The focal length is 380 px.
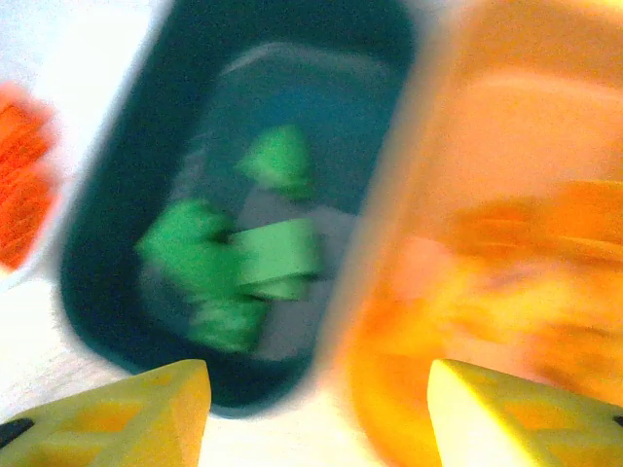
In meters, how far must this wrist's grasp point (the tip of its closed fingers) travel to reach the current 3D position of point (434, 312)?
0.113

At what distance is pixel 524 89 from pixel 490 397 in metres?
0.224

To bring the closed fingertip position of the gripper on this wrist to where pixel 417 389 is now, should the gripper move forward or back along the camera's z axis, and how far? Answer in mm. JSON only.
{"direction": "forward", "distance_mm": 84}

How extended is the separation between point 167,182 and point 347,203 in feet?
0.417

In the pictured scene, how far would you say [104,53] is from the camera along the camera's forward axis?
12.51 inches

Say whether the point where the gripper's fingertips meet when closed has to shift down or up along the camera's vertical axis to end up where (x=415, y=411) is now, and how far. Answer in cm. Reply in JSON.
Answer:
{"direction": "down", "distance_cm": 4.5}

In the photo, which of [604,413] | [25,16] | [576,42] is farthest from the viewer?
[25,16]

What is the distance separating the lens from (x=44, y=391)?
0.881ft

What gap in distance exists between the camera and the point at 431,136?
0.235m

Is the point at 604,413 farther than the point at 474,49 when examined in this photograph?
No

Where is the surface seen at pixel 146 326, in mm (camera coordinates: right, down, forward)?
(-106, 57, 241)

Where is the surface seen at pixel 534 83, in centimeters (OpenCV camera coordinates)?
(13.5, -9.4, 22.9)

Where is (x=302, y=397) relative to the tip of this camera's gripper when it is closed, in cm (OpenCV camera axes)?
(-0.8, 6.3, 13.8)

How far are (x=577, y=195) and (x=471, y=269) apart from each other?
0.065 meters

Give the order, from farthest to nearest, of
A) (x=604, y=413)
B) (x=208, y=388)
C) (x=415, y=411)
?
(x=415, y=411)
(x=208, y=388)
(x=604, y=413)

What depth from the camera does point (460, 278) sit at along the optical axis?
191 mm

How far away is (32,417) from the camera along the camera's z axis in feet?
0.211

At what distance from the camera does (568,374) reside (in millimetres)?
178

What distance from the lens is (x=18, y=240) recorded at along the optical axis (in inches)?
11.09

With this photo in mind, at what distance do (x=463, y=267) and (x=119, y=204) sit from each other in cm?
20.4

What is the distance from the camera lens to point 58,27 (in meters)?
0.329

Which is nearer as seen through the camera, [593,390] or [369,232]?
[593,390]

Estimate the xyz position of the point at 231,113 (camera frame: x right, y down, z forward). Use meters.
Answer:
(-0.060, -0.091, 0.278)

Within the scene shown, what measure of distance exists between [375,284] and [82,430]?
15.7 cm

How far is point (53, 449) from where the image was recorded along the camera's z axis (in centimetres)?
5.8

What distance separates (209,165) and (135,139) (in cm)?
5.3

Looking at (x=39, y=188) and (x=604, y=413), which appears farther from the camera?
(x=39, y=188)
